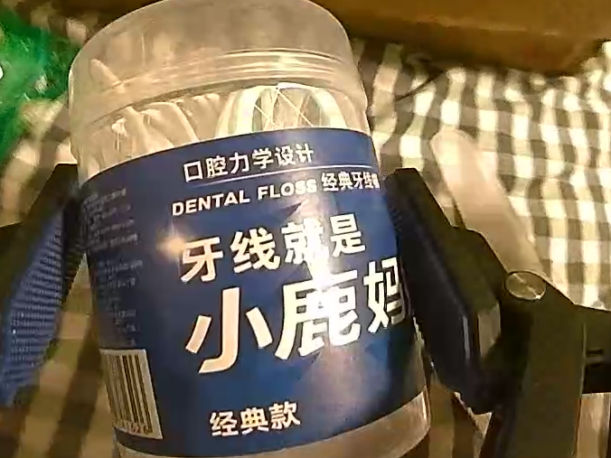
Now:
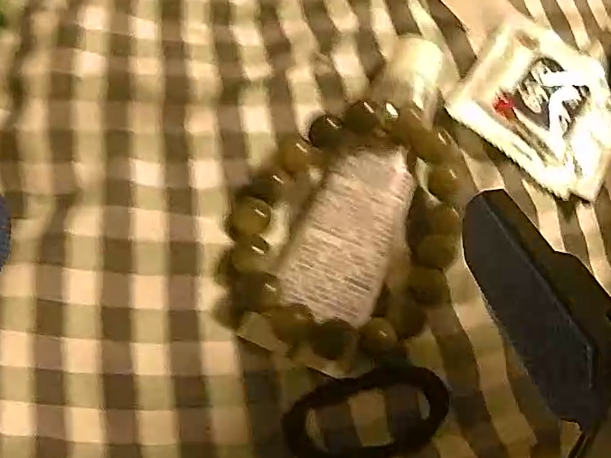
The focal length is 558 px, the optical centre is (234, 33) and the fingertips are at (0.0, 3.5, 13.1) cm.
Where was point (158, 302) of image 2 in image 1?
out of view
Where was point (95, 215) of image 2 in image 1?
[65, 370]
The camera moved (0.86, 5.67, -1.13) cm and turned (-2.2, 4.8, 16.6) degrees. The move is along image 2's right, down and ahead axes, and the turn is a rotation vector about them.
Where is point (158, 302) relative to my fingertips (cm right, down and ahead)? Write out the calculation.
In image 1: out of view, so can't triangulate
Estimated depth ≈ 14.1 cm
Right of the camera ≈ -2.1 cm
Down from the camera ≈ 7.4 cm
Offset = (right, down, depth) - fingertips = (-2.1, 7.4, 14.1) - (0.0, 3.5, 13.1) = (-2.1, 3.9, 1.0) cm
Between the fingers? no
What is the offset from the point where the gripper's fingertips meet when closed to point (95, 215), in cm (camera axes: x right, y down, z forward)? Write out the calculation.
In image 1: (65, 370)
Lens distortion: too large to triangulate
Estimated depth ≈ 15.6 cm
Right of the camera ≈ -4.1 cm
Down from the camera ≈ 5.4 cm
Offset = (right, down, depth) - fingertips = (-4.1, 5.4, 15.6) - (0.0, 3.5, 13.1) = (-4.1, 1.9, 2.5) cm
Between the fingers? no
